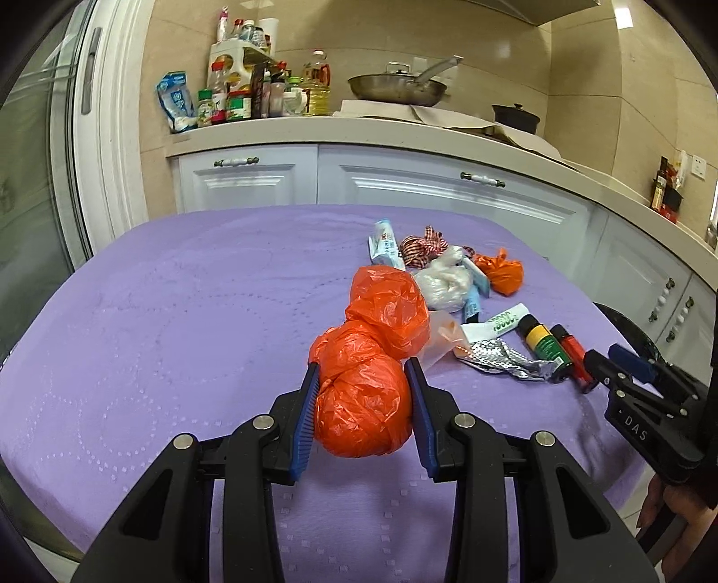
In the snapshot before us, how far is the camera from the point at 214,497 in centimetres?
9.3

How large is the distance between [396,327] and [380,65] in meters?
1.20

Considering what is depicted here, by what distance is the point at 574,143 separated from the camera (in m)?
0.72

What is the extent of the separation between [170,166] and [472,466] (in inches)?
33.12

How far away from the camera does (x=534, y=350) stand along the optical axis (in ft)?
0.67

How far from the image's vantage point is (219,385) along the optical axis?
0.531 feet

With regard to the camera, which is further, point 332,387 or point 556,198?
point 556,198

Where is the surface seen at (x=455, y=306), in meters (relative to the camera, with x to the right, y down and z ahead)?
(0.083, 0.005, 0.238)

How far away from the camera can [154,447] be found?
0.11m

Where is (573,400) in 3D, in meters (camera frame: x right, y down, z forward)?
(0.169, 0.080, 0.163)

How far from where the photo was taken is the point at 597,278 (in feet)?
1.97

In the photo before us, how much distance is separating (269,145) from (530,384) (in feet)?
2.15

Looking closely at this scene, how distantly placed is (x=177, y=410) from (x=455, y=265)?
263 millimetres

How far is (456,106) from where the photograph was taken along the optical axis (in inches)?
35.47

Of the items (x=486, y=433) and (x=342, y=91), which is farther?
(x=342, y=91)

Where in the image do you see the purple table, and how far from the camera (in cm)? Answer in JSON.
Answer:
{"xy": [179, 314], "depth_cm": 21.4}

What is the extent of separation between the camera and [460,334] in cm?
17.6
